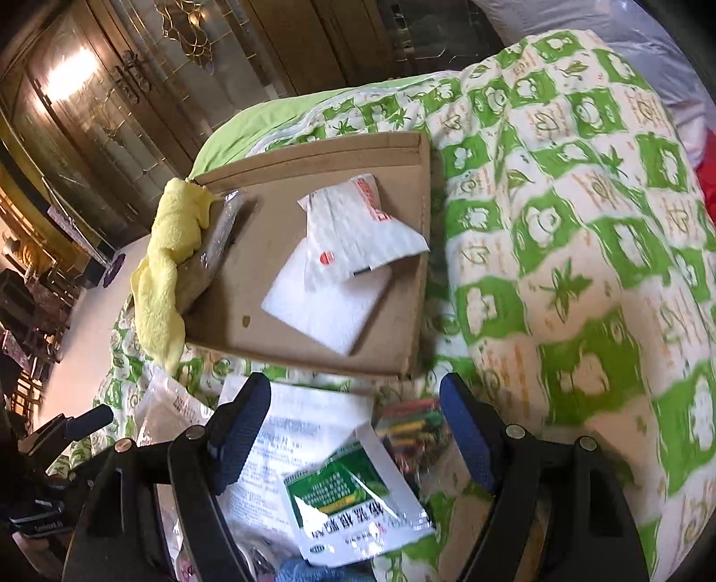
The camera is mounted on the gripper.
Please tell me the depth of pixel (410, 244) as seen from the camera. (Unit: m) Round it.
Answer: 0.15 m
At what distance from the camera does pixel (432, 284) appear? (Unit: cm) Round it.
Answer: 17 cm
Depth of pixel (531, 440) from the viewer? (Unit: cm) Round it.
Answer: 6 cm
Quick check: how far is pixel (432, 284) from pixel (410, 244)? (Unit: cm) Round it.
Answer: 3 cm
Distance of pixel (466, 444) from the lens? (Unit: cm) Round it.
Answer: 8 cm
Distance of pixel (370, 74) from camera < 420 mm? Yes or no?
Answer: No
